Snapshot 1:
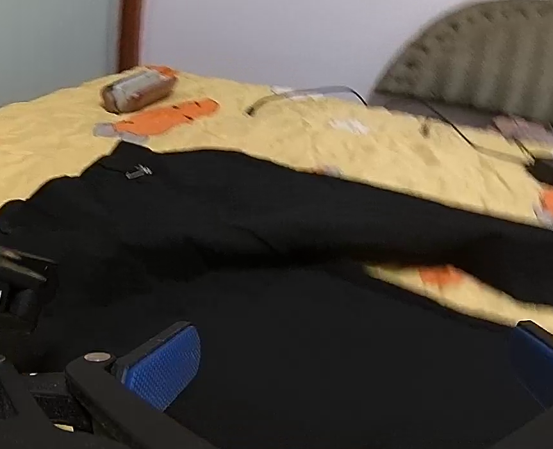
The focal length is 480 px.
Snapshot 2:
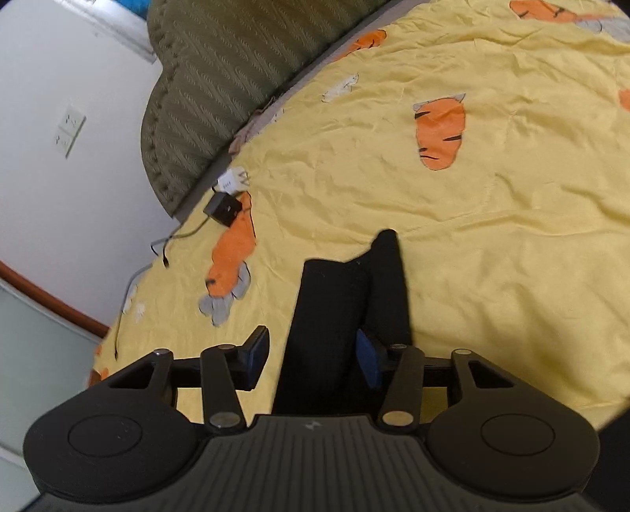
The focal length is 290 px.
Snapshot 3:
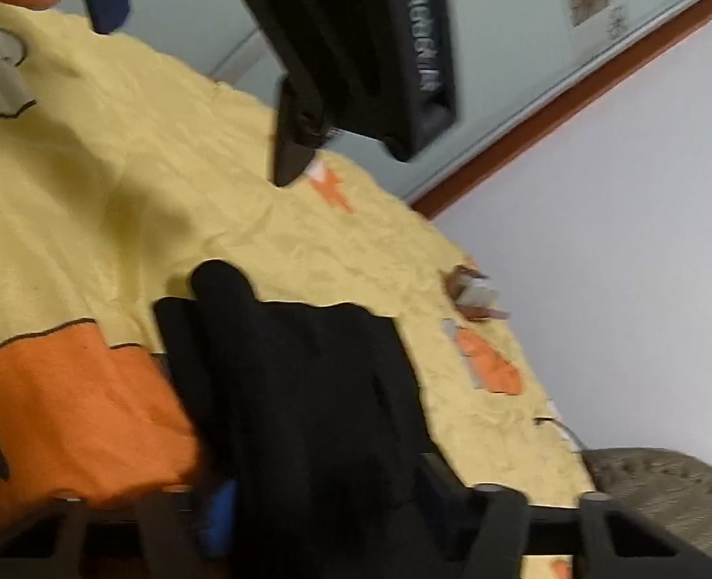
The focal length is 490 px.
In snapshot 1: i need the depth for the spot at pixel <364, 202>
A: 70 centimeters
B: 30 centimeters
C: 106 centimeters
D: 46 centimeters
D
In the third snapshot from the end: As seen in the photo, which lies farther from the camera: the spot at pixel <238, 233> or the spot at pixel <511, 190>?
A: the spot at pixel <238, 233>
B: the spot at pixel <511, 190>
B
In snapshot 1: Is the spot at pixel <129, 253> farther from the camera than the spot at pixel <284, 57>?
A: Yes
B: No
B
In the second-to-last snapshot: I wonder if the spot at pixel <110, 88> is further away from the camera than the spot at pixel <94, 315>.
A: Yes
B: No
B
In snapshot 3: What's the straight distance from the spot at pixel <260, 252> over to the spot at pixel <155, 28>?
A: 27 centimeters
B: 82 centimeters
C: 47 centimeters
C
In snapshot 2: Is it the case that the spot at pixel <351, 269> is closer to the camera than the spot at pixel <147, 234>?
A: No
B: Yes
B
